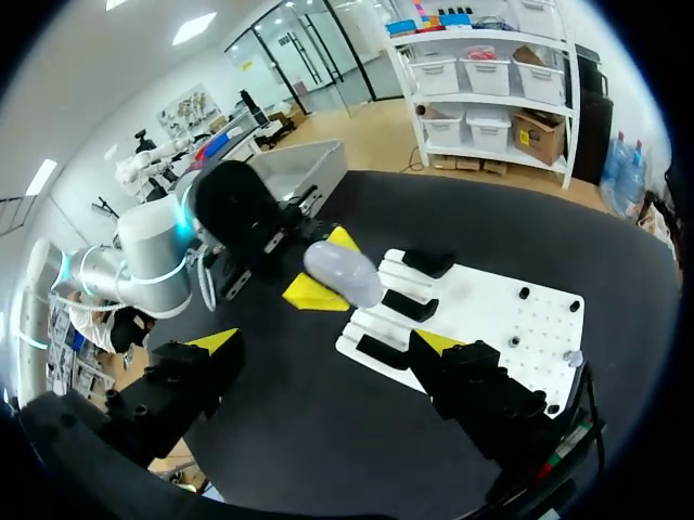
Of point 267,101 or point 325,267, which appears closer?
point 325,267

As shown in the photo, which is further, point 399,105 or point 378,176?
point 399,105

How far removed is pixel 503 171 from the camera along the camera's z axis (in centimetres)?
119.4

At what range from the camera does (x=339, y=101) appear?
10.724 feet

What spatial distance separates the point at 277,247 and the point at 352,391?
180 millimetres

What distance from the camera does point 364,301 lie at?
14.0 centimetres

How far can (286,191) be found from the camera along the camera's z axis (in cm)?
58.4

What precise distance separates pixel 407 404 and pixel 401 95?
12.300 feet

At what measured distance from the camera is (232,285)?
18.5 centimetres

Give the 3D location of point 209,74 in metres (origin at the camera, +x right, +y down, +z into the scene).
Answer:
(-2.300, -3.323, 2.807)

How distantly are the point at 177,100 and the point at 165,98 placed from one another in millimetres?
244

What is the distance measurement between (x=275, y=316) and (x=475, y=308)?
10.97 inches

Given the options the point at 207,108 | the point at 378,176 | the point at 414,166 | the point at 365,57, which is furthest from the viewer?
the point at 207,108

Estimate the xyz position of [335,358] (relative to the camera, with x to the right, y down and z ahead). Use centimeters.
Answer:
(0.2, 12.8, 25.9)

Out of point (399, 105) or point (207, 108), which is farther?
point (207, 108)

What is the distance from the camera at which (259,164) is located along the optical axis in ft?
2.128

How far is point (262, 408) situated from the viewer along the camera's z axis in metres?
0.247

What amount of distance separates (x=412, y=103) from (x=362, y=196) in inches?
49.86

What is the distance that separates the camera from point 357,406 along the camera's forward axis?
0.699 feet

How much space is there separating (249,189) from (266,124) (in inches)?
148.15

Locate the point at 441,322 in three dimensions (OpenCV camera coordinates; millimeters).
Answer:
(121, 78, 228)

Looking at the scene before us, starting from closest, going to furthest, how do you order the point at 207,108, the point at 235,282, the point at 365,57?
1. the point at 235,282
2. the point at 365,57
3. the point at 207,108

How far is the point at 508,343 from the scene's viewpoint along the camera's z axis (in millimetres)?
177
